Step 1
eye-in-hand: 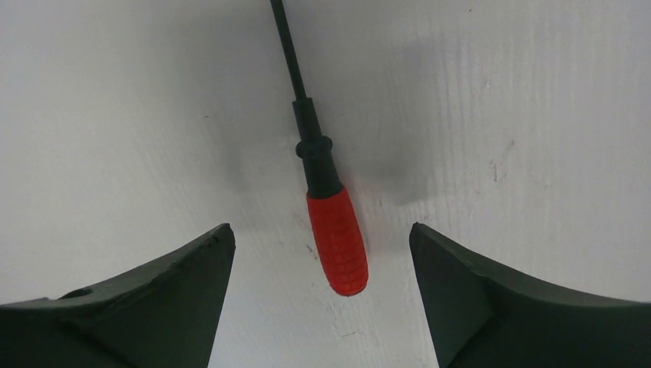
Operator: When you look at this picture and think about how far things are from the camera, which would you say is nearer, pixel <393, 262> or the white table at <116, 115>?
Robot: The white table at <116, 115>.
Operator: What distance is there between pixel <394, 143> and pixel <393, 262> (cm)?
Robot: 6.8 centimetres.
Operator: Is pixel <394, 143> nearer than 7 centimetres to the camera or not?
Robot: No.
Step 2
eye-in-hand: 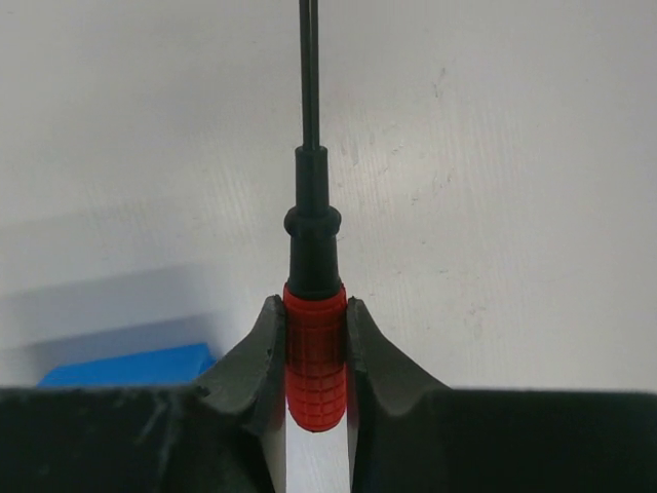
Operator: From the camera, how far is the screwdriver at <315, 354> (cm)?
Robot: 12.9 centimetres.
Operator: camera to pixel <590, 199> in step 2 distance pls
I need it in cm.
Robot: 36.3 centimetres.
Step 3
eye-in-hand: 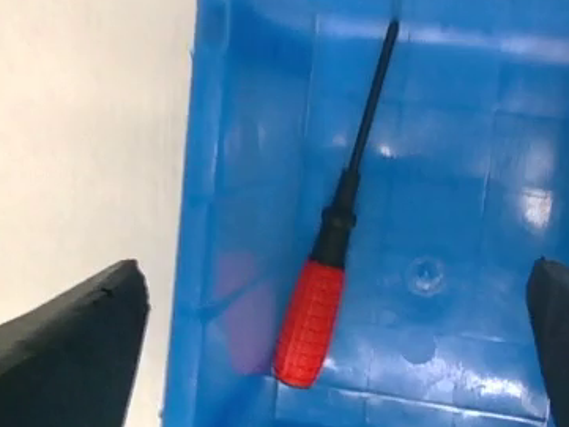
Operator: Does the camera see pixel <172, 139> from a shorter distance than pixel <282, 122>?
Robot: No.
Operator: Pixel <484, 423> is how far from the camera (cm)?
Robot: 29.9 centimetres.
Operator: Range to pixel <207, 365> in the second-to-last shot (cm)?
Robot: 34.6 centimetres.
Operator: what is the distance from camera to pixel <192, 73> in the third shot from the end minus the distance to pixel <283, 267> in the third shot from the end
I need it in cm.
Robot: -4.6 centimetres.
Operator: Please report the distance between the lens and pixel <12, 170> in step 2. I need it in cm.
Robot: 31.1 centimetres.
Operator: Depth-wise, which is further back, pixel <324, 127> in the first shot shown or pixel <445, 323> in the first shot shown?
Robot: Pixel <324, 127> in the first shot shown.
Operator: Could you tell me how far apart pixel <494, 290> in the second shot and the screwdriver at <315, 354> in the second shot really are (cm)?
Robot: 28.5 centimetres.
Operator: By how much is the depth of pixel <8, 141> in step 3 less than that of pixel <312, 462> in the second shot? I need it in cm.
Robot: 5.4 centimetres.
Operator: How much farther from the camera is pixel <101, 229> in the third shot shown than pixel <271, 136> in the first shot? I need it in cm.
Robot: 18.9 centimetres.
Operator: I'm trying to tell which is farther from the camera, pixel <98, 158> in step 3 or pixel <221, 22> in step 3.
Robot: Pixel <98, 158> in step 3.
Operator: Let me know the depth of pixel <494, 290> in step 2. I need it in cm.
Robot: 37.5 centimetres.
